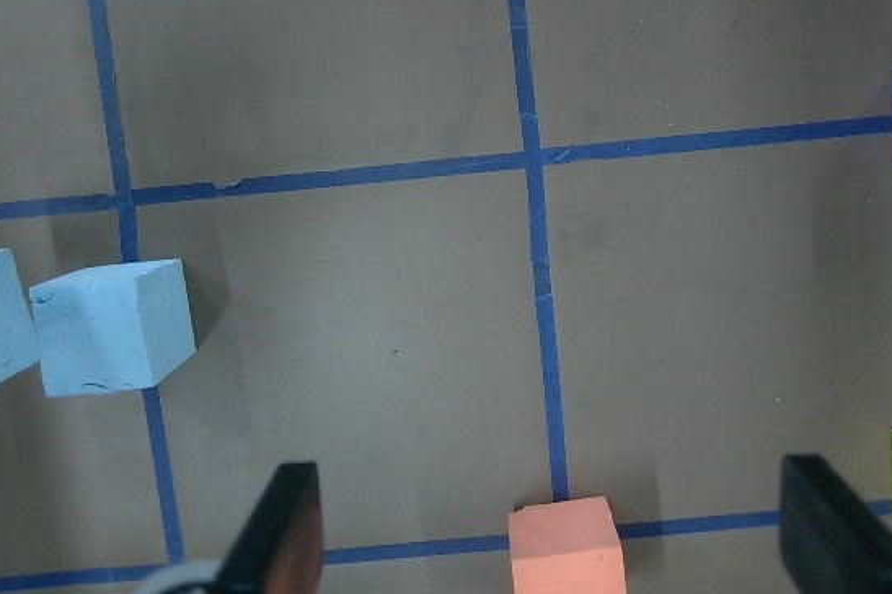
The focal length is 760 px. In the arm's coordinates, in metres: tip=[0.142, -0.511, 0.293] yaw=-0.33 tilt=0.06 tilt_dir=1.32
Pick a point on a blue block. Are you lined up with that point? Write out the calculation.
Blue block: at (114, 325)
Where the gripper would land: (514, 274)
Offset right in the image ≈ -0.210 m
Offset up in the image ≈ -0.013 m
Image right, in the arm's axes = (cos(yaw), sin(yaw)) = (cos(-0.33), sin(-0.33)) = (0.946, -0.324)
Image up, in the arm's axes = (-sin(yaw), cos(yaw)) = (0.324, 0.946)
Move = offset right × image right + offset up × image up = -0.210 × (0.946, -0.324) + (-0.013) × (0.324, 0.946) = (-0.203, 0.056) m
Target = tip + move = (0.142, -0.511) + (-0.203, 0.056) = (-0.061, -0.455) m
Length of the move = √((-0.203)² + 0.056²) = 0.211 m
Lined up (within 0.02 m)? 0.211 ≥ 0.02, so no
